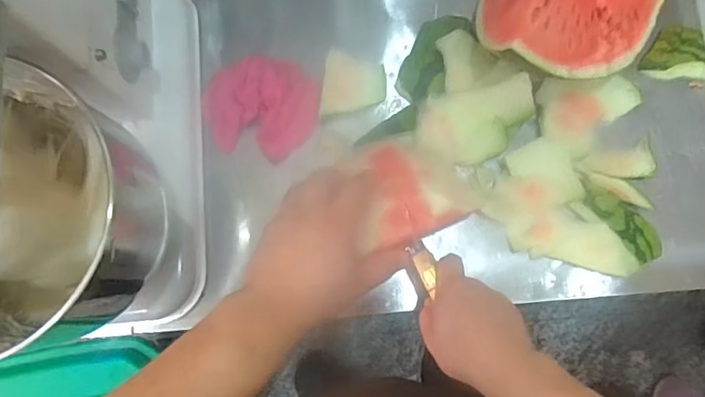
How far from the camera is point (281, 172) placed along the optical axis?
62.5 centimetres

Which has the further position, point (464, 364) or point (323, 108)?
point (323, 108)

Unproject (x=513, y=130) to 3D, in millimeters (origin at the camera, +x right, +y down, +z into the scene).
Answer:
(185, -78, 598)

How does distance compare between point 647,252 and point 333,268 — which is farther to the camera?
point 647,252

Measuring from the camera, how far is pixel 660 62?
0.628 m

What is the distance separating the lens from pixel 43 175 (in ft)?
1.574

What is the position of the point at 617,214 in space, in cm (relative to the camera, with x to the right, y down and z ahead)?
(29.9, 1.8, 58.7)

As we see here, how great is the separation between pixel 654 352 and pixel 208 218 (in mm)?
1287

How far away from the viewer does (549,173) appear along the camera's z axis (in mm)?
600

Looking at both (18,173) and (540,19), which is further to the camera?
(540,19)

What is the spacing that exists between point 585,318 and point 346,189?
1.142m

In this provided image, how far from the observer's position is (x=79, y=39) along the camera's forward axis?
443 millimetres

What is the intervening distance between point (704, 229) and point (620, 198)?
112 mm

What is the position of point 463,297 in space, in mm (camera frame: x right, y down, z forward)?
(102, 91, 478)

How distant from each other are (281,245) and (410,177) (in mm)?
150

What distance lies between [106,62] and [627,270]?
57.8 cm

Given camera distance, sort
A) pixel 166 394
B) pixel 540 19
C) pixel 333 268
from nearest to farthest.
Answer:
pixel 166 394, pixel 333 268, pixel 540 19

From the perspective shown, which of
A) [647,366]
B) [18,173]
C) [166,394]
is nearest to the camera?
[166,394]

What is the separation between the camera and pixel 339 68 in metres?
0.628

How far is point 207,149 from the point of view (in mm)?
624

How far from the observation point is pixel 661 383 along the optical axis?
4.426ft

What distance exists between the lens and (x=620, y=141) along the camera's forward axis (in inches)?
24.13

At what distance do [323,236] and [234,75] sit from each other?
278mm
